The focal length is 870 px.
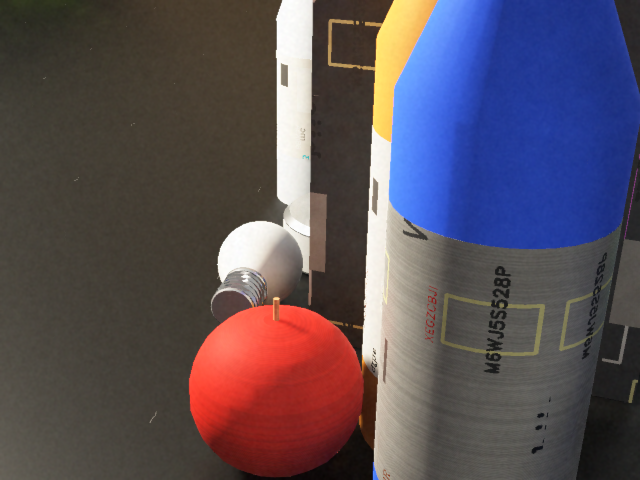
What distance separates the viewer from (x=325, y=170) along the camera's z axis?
0.444m

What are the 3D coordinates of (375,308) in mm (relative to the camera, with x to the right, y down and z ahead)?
(24, 30, 375)

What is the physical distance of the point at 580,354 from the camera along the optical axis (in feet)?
0.910

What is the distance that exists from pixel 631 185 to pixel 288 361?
177 mm

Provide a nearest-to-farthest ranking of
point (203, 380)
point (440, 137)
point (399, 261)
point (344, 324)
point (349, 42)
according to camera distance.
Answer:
point (440, 137), point (399, 261), point (203, 380), point (349, 42), point (344, 324)

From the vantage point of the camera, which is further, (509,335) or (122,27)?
(122,27)

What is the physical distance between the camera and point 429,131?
252 millimetres

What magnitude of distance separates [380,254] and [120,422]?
0.157m

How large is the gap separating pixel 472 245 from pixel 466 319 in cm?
2.5

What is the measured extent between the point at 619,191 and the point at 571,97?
0.038m

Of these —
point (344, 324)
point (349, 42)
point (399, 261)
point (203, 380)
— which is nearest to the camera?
point (399, 261)

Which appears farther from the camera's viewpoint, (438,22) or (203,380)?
(203,380)

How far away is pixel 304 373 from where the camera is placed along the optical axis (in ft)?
1.150

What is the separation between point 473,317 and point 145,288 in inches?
12.48

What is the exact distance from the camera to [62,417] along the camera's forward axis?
0.420 metres

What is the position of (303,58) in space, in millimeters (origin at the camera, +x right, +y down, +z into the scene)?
(-12, -128, 612)

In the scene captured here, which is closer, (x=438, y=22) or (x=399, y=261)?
(x=438, y=22)

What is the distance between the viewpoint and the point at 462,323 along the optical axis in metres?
0.267

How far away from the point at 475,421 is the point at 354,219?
0.186 metres

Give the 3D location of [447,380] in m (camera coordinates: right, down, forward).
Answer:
(0.041, 0.045, 0.278)

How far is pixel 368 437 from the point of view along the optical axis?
0.405 meters

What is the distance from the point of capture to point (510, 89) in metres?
0.238

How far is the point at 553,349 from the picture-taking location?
0.269 meters
